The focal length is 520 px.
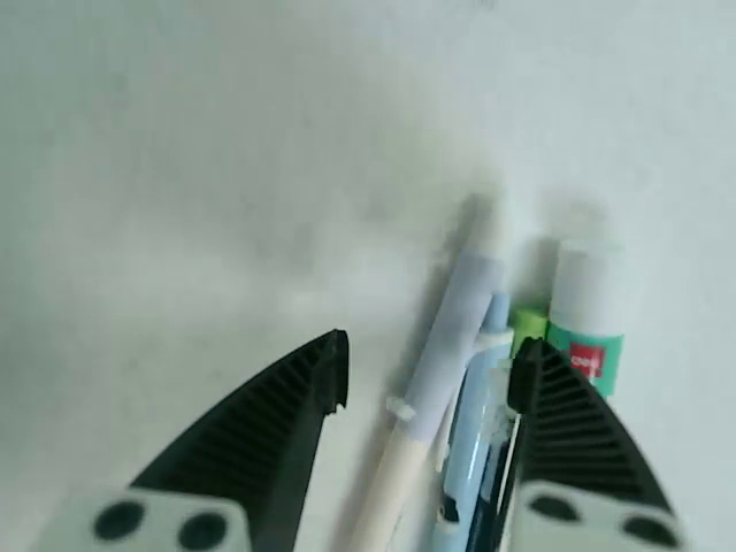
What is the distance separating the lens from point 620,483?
0.271ft

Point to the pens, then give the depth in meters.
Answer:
[462,328], 0.197 meters

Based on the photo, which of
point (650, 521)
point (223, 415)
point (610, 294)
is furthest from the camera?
point (610, 294)

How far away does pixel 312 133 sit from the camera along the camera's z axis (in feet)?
0.660

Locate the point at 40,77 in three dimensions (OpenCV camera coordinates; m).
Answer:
(-0.125, -0.073, 0.191)

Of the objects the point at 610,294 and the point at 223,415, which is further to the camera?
the point at 610,294

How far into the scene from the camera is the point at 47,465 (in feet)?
0.718

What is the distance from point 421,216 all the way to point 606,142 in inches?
3.18

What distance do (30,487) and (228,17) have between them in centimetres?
20.9

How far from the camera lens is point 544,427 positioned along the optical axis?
9.7 cm

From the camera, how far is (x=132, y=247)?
0.204m

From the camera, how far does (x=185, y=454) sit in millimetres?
92

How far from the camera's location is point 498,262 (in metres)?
0.200

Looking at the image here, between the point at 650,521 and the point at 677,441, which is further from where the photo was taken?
the point at 677,441

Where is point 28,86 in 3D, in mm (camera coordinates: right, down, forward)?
(-130, -70, 191)

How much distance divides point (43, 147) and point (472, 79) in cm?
16.5

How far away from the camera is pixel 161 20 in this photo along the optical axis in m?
0.189
